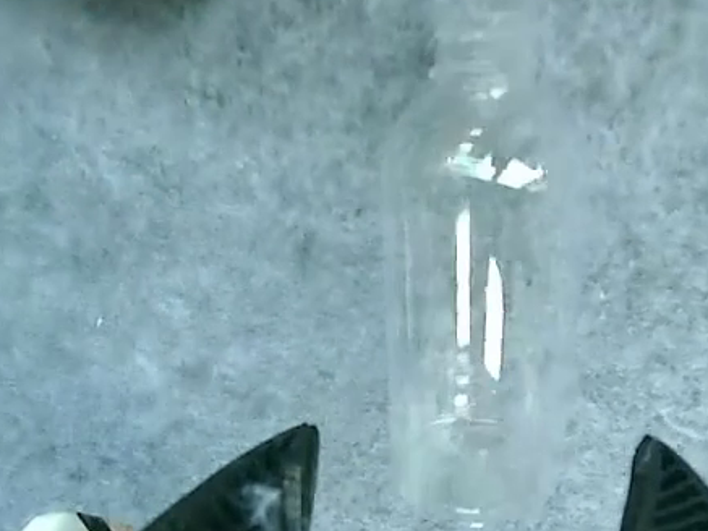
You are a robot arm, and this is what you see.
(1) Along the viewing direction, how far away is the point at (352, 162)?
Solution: Roughly 16.9 centimeters
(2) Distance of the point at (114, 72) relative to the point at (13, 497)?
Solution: Roughly 14.8 centimeters
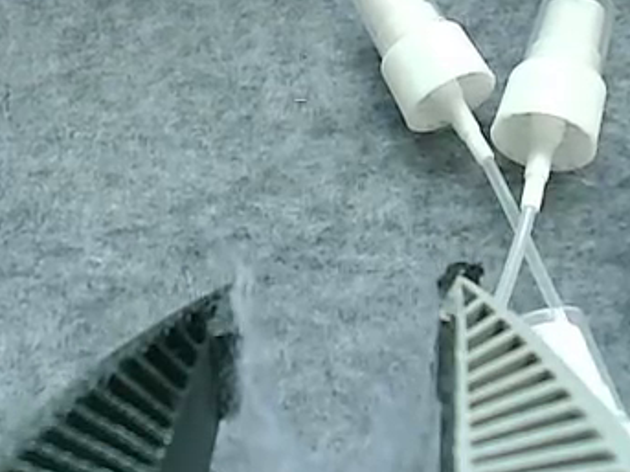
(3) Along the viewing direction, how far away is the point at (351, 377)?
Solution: Roughly 18.5 centimeters
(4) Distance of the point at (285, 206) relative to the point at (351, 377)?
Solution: Roughly 4.6 centimeters
